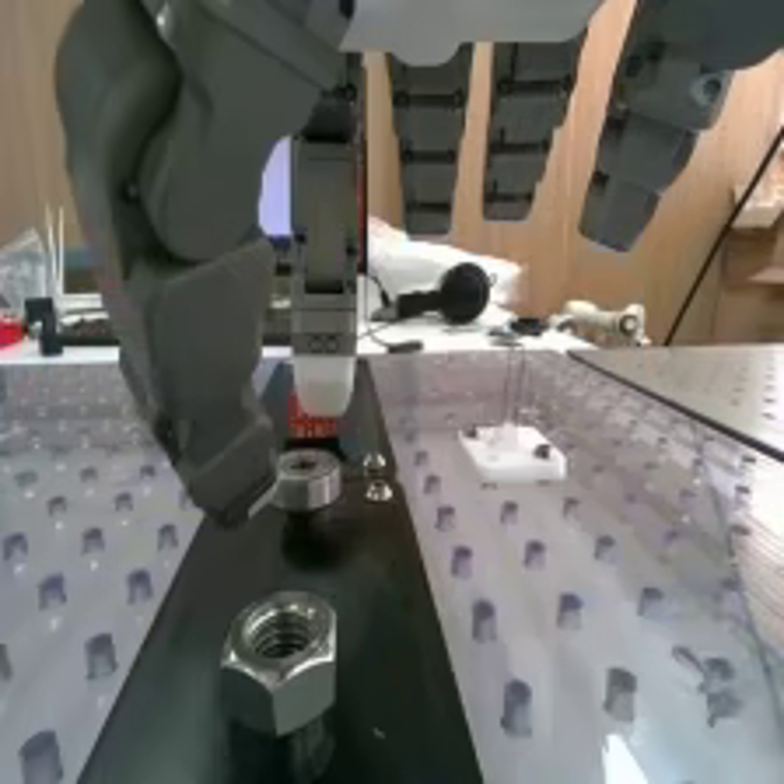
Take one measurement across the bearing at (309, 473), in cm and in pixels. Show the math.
Actual size ≈ 1.7 cm
Edges: (309, 449), (309, 509)
Size in the image = 509 - 449 = 60 px
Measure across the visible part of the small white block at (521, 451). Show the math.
Actual size ≈ 4.0 cm
Edges: (463, 451), (558, 451)
Size in the image = 558 - 463 = 95 px
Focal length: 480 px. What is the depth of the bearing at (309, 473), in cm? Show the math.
Distance from the camera = focal length × actual size / size in the image = 480 × 1.7 / 60 = 13.6 cm
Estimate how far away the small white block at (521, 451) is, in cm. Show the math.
Distance from the camera = focal length × actual size / size in the image = 480 × 4.0 / 95 = 20.2 cm
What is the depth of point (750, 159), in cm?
271.9
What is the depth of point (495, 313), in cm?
113.5
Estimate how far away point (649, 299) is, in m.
2.816
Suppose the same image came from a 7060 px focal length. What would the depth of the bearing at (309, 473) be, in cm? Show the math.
Distance from the camera = focal length × actual size / size in the image = 7060 × 1.7 / 60 = 200.0 cm
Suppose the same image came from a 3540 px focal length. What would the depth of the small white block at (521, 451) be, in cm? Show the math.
Distance from the camera = focal length × actual size / size in the image = 3540 × 4.0 / 95 = 149.1 cm
